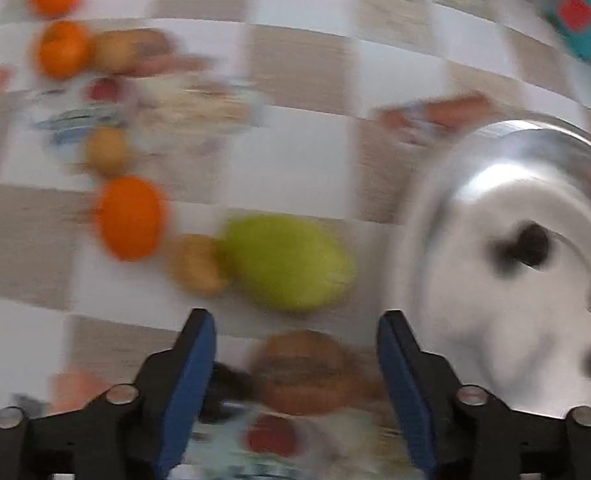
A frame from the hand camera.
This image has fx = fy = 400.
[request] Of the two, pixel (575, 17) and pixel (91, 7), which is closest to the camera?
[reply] Pixel (91, 7) is nearer.
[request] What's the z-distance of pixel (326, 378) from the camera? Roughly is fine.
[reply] About 18 cm.
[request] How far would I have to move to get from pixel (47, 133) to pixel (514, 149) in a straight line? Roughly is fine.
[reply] Looks like 27 cm.
